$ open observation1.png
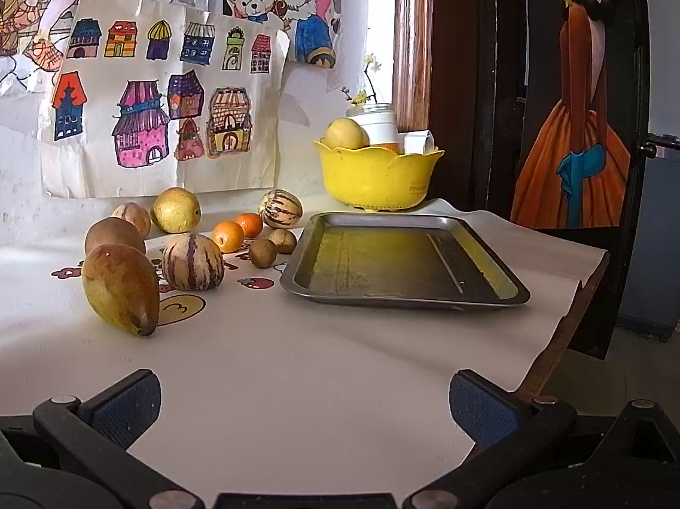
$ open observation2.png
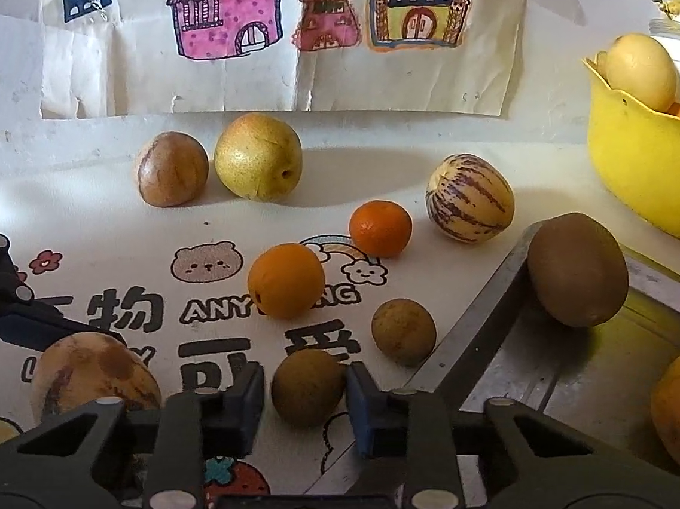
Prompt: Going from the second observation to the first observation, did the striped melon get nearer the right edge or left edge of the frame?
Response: left edge

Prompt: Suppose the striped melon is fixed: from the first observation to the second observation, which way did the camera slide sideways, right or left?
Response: left

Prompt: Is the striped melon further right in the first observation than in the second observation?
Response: no

